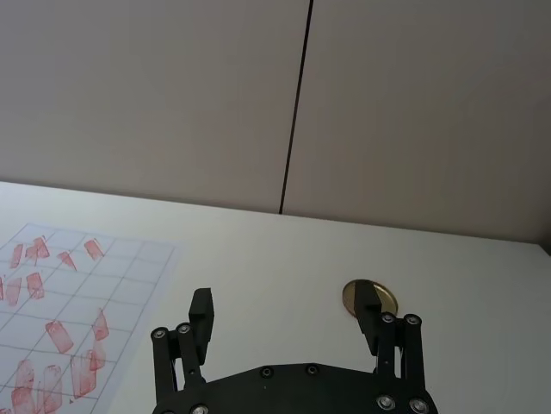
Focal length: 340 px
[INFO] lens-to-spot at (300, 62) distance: 41.0 centimeters
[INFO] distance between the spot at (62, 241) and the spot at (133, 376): 21.0 centimeters
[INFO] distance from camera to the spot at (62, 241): 41.8 centimeters
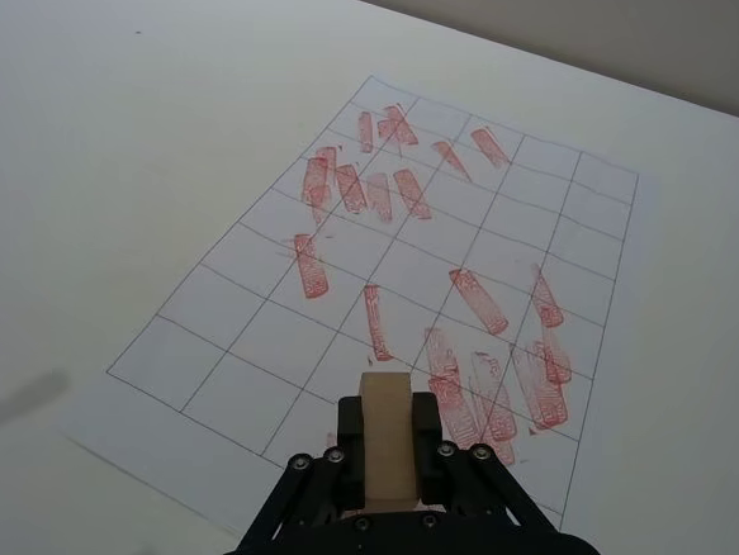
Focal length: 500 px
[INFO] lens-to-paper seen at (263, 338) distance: 23.9 centimeters
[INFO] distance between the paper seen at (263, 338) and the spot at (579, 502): 15.6 centimeters
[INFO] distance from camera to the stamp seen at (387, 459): 15.8 centimeters
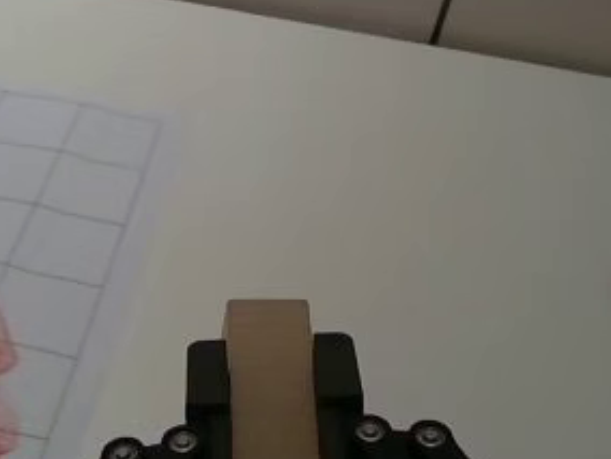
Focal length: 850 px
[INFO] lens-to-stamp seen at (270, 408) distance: 16.4 centimeters
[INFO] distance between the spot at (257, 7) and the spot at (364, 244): 16.9 centimeters
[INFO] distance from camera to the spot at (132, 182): 36.9 centimeters
